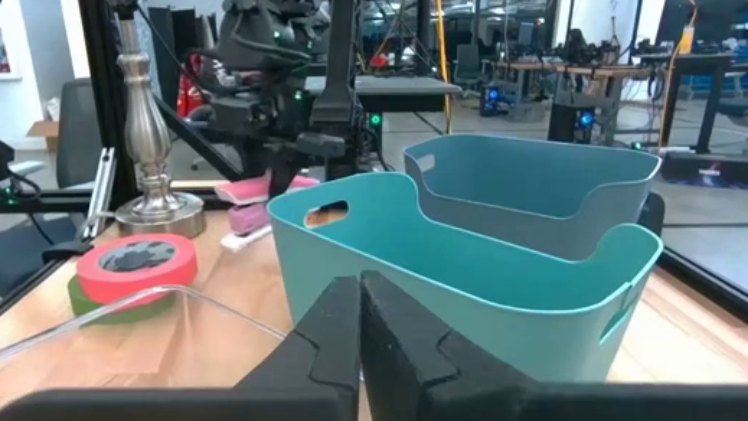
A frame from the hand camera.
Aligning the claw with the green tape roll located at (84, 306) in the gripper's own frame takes 237 mm to the left and 191 mm down.
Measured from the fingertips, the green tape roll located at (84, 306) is 425 mm away.
